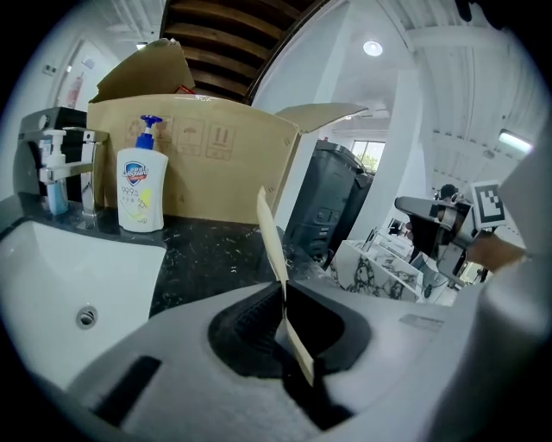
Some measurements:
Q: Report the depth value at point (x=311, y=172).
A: about 32.3 inches
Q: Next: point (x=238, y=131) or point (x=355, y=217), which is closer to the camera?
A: point (x=238, y=131)
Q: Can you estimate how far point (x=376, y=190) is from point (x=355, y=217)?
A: about 15.1 inches
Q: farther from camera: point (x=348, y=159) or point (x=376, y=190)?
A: point (x=376, y=190)
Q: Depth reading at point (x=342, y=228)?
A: about 51.1 inches
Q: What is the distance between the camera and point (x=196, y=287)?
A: about 5.6 inches
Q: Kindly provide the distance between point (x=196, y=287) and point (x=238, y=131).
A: about 10.8 inches
